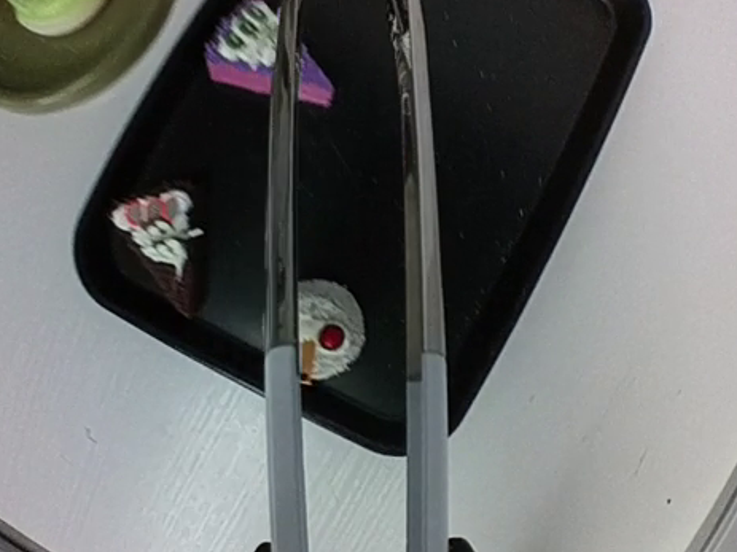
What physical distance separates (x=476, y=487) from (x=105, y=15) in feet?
1.224

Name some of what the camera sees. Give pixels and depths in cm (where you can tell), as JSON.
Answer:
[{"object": "purple wedge", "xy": [268, 58]}, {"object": "chocolate wedge", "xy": [161, 234], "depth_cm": 26.4}, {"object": "tray", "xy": [537, 97], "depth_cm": 31.6}]

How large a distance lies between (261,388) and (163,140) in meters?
0.153

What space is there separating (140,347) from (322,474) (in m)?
0.132

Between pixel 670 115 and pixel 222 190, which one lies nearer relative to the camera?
pixel 222 190

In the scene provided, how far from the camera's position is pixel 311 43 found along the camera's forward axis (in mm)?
304

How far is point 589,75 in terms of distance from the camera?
12.54 inches

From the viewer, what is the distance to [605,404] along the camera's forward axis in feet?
1.070

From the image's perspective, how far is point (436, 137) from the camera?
31.2 cm

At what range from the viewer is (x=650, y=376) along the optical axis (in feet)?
1.077

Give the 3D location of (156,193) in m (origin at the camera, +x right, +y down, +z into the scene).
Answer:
(-0.109, -0.043, 0.265)

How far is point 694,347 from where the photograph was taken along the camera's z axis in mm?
331

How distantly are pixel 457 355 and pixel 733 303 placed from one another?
0.694 ft

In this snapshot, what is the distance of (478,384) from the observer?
0.293 m

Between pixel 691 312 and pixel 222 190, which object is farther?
pixel 691 312

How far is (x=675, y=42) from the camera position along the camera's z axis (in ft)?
1.065

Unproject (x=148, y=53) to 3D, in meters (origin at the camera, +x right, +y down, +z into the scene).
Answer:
(-0.132, -0.135, 0.295)
